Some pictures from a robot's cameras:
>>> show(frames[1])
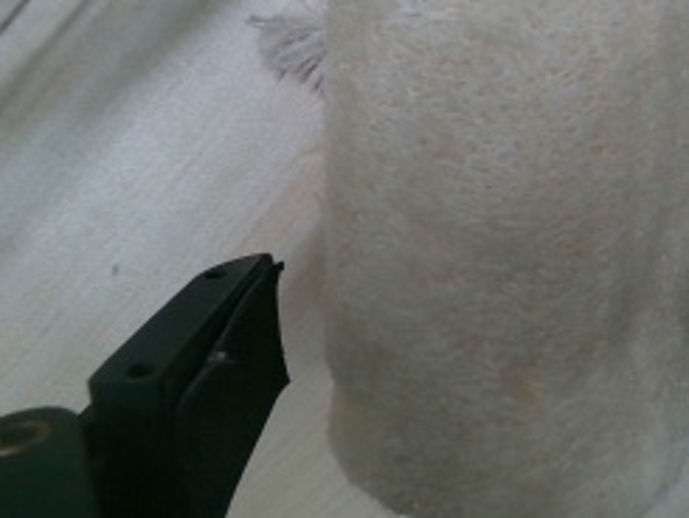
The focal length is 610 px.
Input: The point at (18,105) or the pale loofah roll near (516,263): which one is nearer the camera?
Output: the pale loofah roll near (516,263)
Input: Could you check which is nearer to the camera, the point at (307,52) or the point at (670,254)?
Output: the point at (670,254)
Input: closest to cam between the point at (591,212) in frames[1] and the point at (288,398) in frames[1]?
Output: the point at (591,212) in frames[1]
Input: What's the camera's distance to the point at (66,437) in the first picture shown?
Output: about 6.7 cm
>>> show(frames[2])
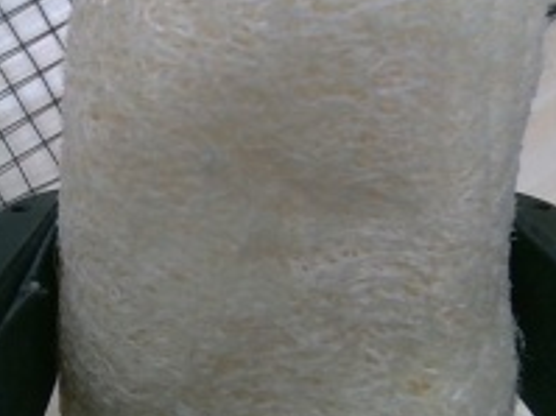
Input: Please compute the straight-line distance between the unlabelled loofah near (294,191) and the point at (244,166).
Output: about 0.6 cm
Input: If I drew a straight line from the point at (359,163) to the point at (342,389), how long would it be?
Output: about 2.5 cm
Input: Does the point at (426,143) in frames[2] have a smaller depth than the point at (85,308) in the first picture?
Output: yes
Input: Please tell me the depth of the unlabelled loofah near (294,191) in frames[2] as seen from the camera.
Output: about 6.4 cm
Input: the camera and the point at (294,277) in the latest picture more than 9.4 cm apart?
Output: no
